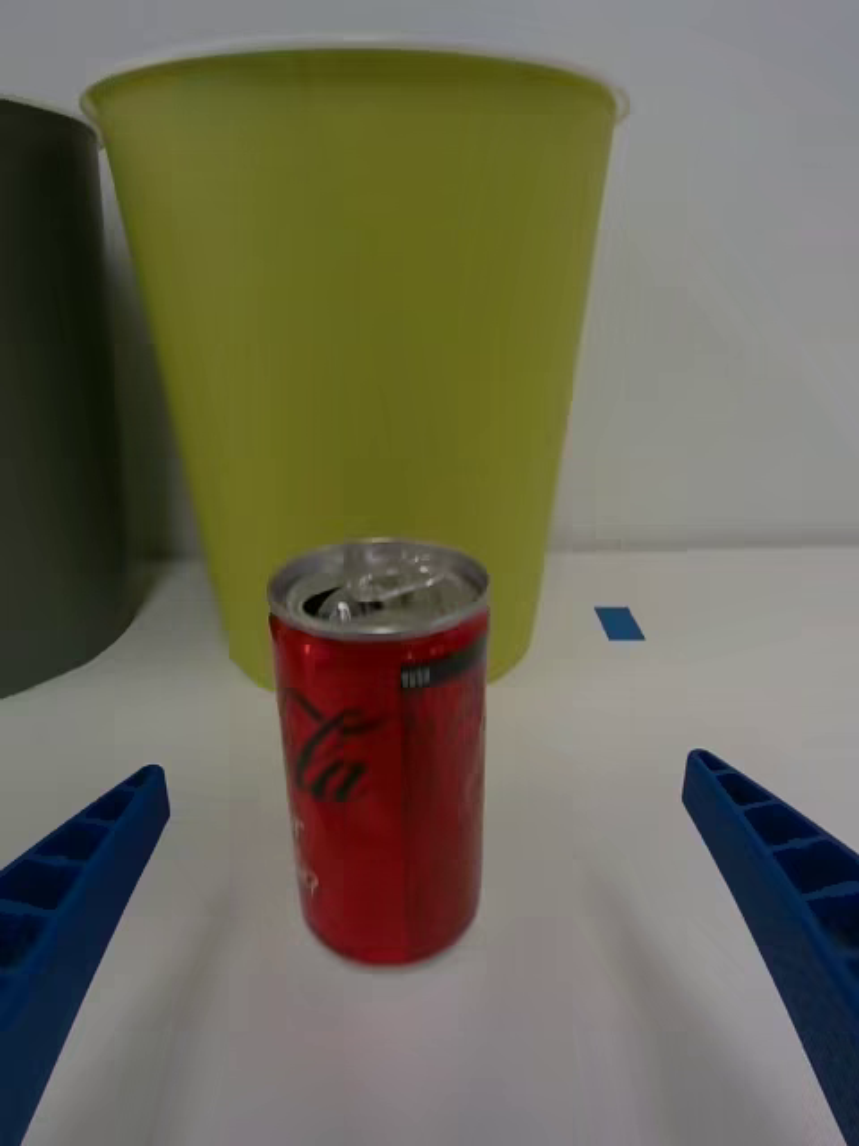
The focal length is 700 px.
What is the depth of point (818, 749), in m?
0.274
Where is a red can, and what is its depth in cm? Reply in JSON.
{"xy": [380, 677], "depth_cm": 14.5}
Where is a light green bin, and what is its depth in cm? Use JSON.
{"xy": [339, 292], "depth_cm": 22.2}
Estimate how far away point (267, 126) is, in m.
0.199
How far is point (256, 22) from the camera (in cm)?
34.3
